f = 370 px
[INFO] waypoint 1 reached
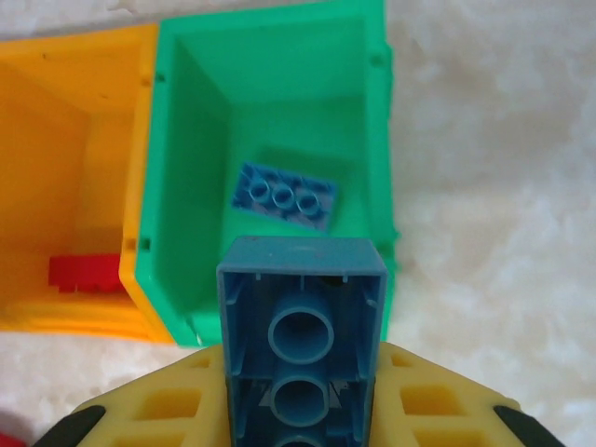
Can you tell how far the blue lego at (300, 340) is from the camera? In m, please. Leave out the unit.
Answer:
0.076
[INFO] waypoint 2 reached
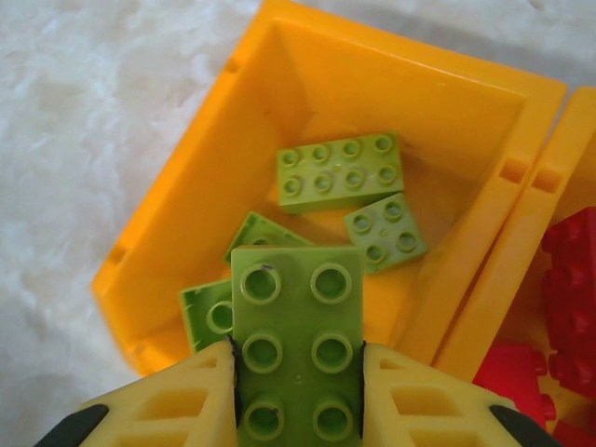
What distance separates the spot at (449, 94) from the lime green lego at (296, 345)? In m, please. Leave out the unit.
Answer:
0.110
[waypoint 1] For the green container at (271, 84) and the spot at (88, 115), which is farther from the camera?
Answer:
spot at (88, 115)
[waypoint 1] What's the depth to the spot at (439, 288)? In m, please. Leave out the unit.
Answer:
0.222
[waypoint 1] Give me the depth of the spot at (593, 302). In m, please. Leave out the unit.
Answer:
0.204
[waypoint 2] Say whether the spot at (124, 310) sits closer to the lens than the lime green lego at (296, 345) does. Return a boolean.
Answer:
False
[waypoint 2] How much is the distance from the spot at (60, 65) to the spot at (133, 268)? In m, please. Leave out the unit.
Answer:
0.237
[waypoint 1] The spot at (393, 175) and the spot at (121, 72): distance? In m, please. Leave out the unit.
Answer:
0.187
